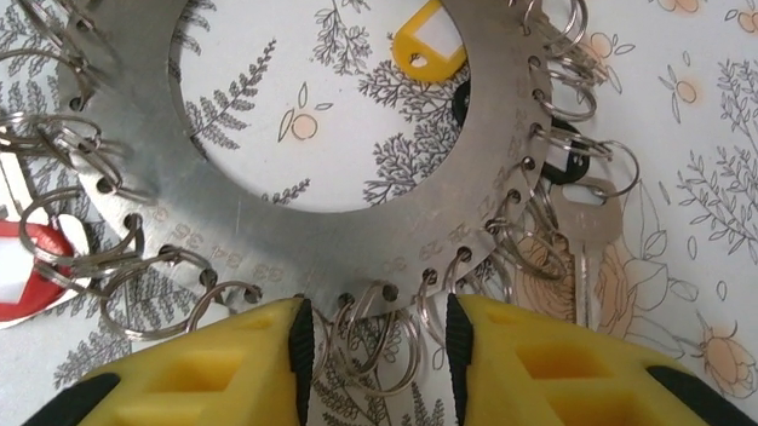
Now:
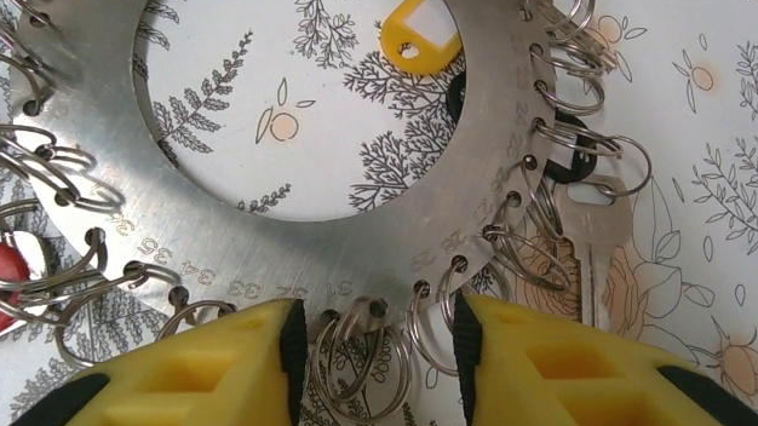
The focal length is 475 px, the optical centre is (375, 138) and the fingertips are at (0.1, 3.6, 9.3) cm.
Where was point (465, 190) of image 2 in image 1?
[469, 188]
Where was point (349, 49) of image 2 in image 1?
[364, 57]
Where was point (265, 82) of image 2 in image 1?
[287, 86]
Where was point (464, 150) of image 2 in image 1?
[468, 151]
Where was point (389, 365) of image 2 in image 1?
[399, 347]
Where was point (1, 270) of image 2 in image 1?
[50, 249]
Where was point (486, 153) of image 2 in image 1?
[488, 154]
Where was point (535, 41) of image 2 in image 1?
[533, 54]
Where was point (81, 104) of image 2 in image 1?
[122, 101]
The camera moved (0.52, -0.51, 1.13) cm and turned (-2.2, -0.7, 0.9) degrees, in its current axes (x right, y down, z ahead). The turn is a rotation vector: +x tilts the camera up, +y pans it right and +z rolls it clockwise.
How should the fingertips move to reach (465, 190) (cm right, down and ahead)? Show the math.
Match in image 1: (469, 188)
Lens distortion: small
Without the rotation = (469, 188) rotated by (2.2, 0.7, -0.9) degrees = (475, 168)
Parallax in y = 168 − 190 = -22 px
Pixels from centre = 168 − 138 = 30 px
Depth = (focal length × move down − pixels from centre × move ahead) ÷ parallax = (475 × (-0.51) − 30 × 1.13) ÷ (-22) = (-242.25 − 33.9) ÷ (-22) = -276.15 ÷ (-22) = 12.6 cm
Right of the camera = (x − centre x) × depth ÷ focal length = (465 − 375) × 12.6 ÷ 475 = 2.4 cm
Down from the camera = (y − centre y) × depth ÷ focal length = (190 − 138) × 12.6 ÷ 475 = 1.4 cm
Offset = (right, down, depth) − fingertips = (2.4, 1.4, 12.6) − (0.1, 3.6, 9.3) = (2.3, -2.2, 3.3) cm
If I closed now, would that point be between the fingertips? no
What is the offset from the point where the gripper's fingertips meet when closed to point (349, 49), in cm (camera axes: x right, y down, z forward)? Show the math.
Match in image 1: (364, 57)
Lens distortion: small
Without the rotation = (364, 57) rotated by (2.2, 0.7, -0.9) degrees = (368, 38)
Parallax in x = 368 − 349 = 19 px
Pixels from centre = 368 − 375 = -7 px
Depth = (focal length × move right − pixels from centre × move ahead) ÷ parallax = (475 × 0.52 − (-7) × 1.13) ÷ 19 = (247 − (-7.91)) ÷ 19 = 254.91 ÷ 19 = 13.4 cm
Right of the camera = (x − centre x) × depth ÷ focal length = (349 − 375) × 13.4 ÷ 475 = -0.7 cm
Down from the camera = (y − centre y) × depth ÷ focal length = (49 − 138) × 13.4 ÷ 475 = -2.5 cm
Offset = (right, down, depth) − fingertips = (-0.7, -2.5, 13.4) − (0.1, 3.6, 9.3) = (-0.8, -6.1, 4.1) cm
If I closed now, would that point be between the fingertips? no
